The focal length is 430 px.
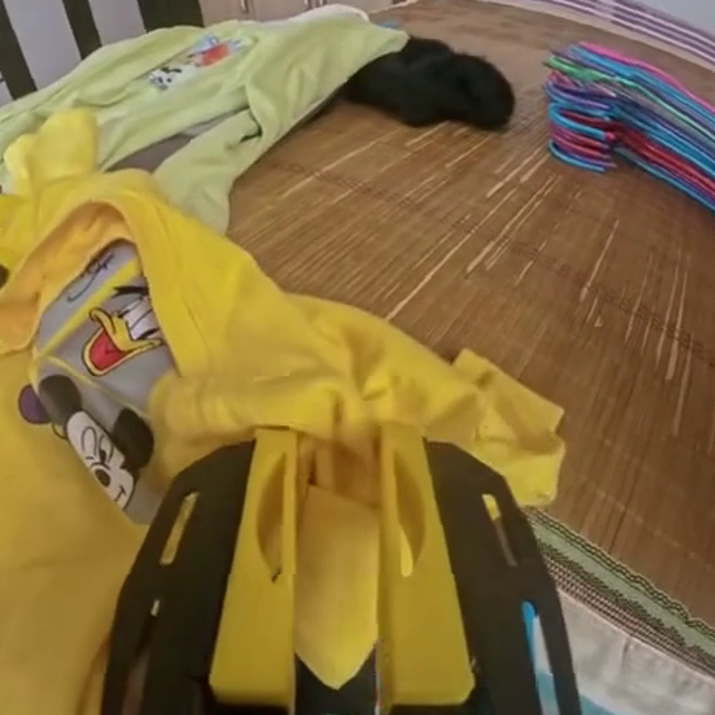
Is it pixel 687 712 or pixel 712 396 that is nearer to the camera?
pixel 687 712

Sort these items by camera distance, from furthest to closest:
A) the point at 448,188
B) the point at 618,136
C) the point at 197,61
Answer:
the point at 197,61 > the point at 618,136 > the point at 448,188

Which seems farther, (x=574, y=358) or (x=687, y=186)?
(x=687, y=186)

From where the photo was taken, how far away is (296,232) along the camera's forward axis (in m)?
0.337

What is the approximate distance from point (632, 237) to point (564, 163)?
137 millimetres

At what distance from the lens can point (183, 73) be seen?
1.933 feet

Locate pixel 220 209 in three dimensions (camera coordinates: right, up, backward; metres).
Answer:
(-0.110, 0.123, -0.340)

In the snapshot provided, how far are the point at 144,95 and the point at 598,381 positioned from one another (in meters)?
0.673

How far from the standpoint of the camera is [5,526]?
18.2 cm

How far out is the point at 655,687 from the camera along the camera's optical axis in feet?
0.449

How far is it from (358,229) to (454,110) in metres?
0.262

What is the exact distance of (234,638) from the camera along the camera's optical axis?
0.058m

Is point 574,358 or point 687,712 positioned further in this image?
point 574,358

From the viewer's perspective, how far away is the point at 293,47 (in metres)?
0.458

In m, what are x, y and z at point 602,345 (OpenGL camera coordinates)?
(0.160, 0.012, -0.262)

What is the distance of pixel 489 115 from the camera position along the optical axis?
18.29 inches

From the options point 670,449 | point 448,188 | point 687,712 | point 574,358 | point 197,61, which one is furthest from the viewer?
point 197,61

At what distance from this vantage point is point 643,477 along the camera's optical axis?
0.203 meters

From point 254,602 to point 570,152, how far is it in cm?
51.7

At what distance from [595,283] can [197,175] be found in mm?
325

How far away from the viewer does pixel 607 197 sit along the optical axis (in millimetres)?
393

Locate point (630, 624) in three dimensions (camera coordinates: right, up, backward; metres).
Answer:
(0.133, -0.120, -0.157)

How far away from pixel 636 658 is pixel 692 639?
0.037 meters
